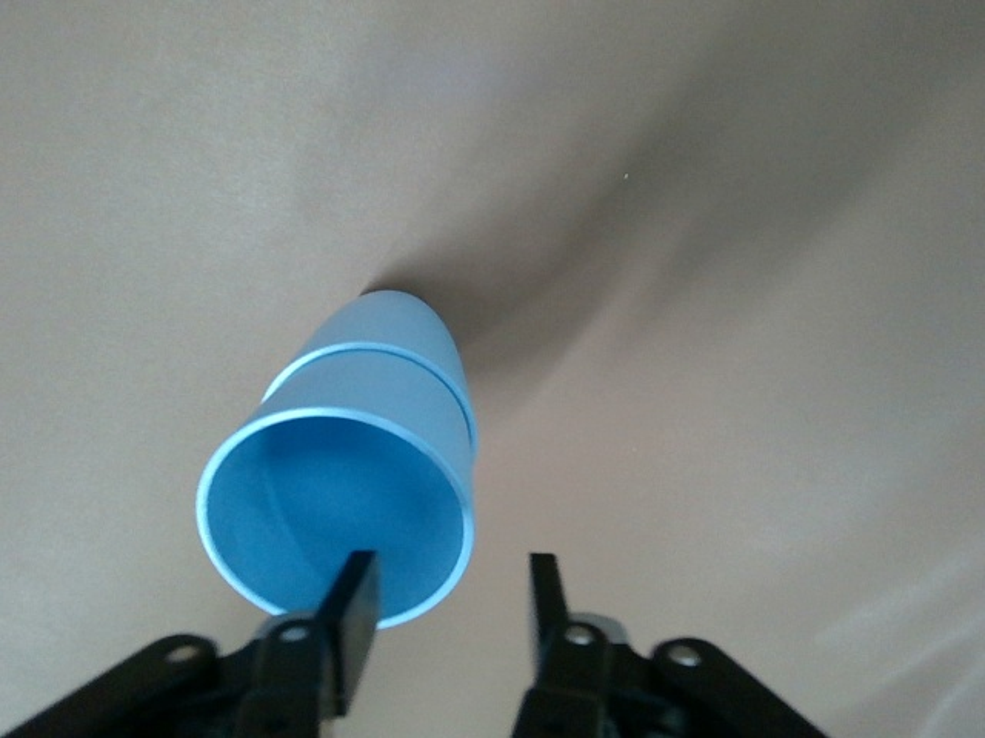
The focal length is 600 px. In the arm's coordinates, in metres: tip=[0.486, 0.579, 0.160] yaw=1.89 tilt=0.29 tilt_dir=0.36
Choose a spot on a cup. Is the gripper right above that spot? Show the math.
Cup: at (350, 460)
Spot straight below the gripper: (459, 543)
Offset right in the image ≈ -0.047 m
Offset up in the image ≈ -0.010 m (as if seen from straight overhead; perspective puts the point's pixel above the landing spot)
Image right, in the arm's axes = (cos(yaw), sin(yaw)) = (cos(1.89), sin(1.89)) = (-0.314, 0.949)
Image up, in the arm's axes = (-sin(yaw), cos(yaw)) = (-0.949, -0.314)
Move = offset right * image right + offset up * image up = -0.047 * (-0.314, 0.949) + (-0.010) * (-0.949, -0.314) = (0.024, -0.041) m
Target = tip + move = (0.486, 0.579) + (0.024, -0.041) = (0.510, 0.538) m
Distance to move = sqrt(0.024^2 + (-0.041)^2) = 0.048 m
Lined up (within 0.02 m)? 0.048 >= 0.02, so no
